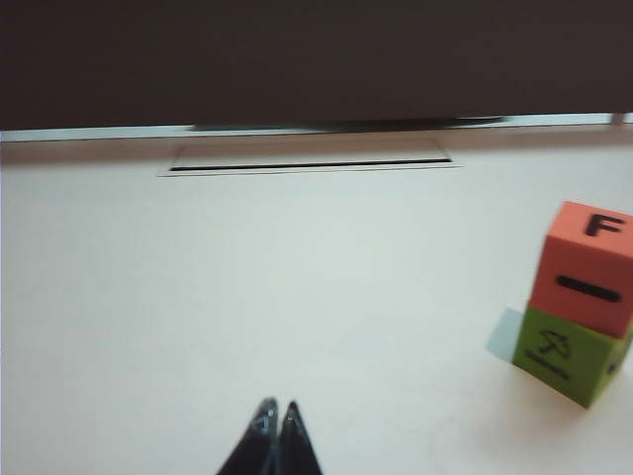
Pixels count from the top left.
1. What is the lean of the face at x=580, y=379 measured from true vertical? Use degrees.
Around 1°.
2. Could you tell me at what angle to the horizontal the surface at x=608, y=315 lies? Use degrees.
Around 89°.
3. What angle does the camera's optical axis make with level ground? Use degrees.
Around 31°.
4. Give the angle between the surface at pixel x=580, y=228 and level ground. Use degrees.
Around 1°.
